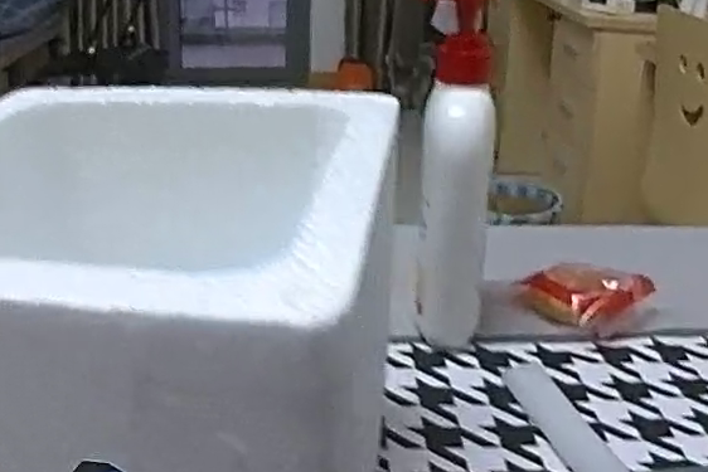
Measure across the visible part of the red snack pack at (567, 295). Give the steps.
True span ≈ 7.5 cm
Edges: (517, 286), (635, 307)
Span in pixels = √((635 − 517)² + (307 − 286)²) = 120 px
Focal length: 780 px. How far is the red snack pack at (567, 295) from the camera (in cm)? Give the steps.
Depth = focal length × true span ÷ span in pixels = 780 × 7.5 ÷ 120 = 48.8 cm
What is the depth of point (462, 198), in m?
0.403
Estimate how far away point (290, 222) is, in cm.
31.5
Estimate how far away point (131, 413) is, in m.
0.160
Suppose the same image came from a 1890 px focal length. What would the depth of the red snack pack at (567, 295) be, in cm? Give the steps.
Depth = focal length × true span ÷ span in pixels = 1890 × 7.5 ÷ 120 = 118.1 cm
